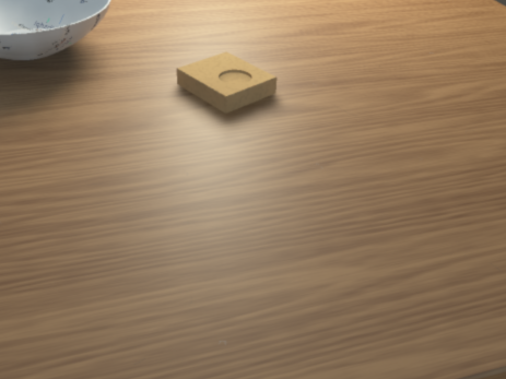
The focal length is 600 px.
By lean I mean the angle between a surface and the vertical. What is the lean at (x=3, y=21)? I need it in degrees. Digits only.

58

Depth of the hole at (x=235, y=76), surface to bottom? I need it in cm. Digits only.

0.3

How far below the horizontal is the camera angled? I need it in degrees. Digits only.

37

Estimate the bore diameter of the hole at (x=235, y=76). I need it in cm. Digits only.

3.1

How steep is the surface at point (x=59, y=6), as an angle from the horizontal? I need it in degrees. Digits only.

38

